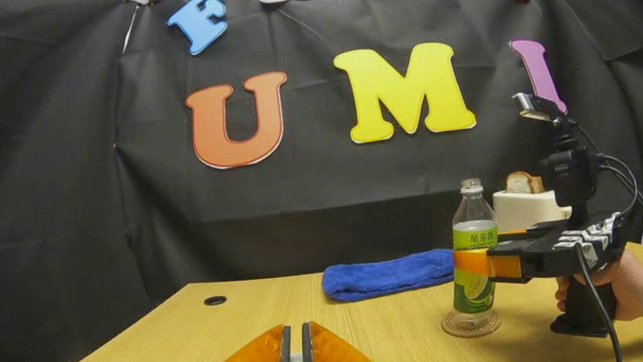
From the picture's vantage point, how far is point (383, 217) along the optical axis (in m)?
0.721

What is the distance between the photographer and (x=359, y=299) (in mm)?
500

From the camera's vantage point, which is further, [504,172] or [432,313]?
[504,172]

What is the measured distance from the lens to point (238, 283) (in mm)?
691

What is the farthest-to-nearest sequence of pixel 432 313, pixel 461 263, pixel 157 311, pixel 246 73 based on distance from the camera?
pixel 246 73 → pixel 157 311 → pixel 432 313 → pixel 461 263

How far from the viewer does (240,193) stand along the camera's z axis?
2.522 feet

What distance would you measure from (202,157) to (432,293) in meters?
0.722

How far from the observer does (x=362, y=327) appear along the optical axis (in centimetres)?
39.0

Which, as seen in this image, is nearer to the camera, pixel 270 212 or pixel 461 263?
pixel 461 263

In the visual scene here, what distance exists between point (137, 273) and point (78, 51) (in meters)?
0.931

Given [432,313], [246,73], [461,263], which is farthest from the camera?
[246,73]

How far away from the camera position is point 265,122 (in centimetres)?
79.6

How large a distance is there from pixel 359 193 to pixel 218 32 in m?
0.804

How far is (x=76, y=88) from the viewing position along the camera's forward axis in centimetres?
65.1

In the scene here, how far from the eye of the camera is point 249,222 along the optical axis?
0.754 meters

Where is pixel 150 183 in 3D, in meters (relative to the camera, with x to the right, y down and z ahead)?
(-0.530, -0.001, 0.784)

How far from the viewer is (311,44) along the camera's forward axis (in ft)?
2.631

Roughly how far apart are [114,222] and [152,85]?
1.813 feet

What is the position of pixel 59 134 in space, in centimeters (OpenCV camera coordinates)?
(-77.7, -18.7, 58.9)

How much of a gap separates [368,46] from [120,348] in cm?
101.0

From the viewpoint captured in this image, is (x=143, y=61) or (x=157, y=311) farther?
(x=143, y=61)

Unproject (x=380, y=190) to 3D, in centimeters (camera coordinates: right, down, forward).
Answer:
(15.1, 2.7, 72.7)

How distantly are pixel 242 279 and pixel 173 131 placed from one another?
0.564 meters
